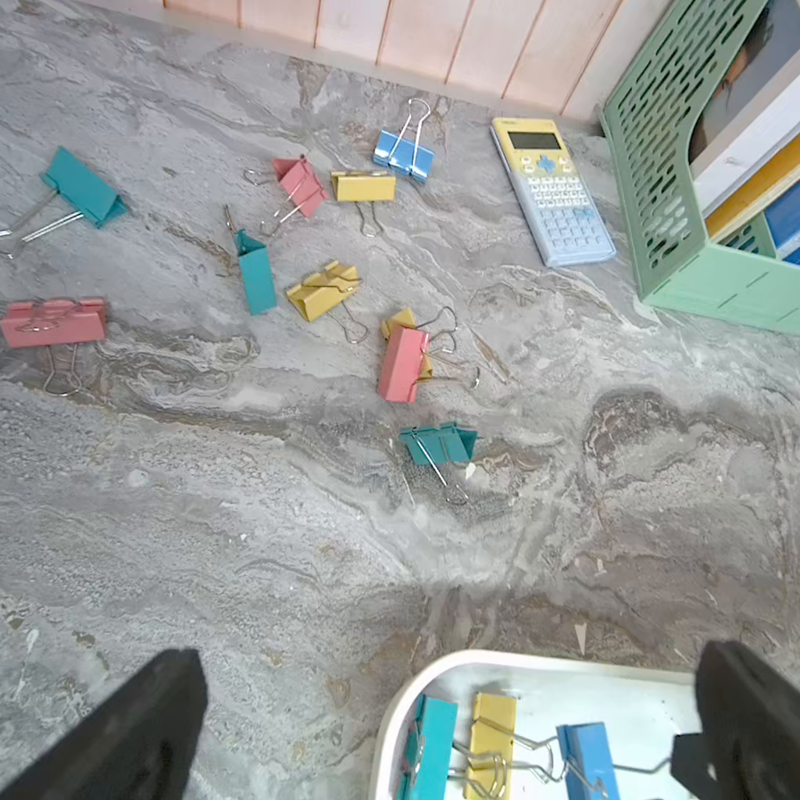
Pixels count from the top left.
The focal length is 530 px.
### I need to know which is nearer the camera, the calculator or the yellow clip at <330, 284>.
yellow clip

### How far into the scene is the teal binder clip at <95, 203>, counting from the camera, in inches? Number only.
14.3

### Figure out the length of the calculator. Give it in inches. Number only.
6.3

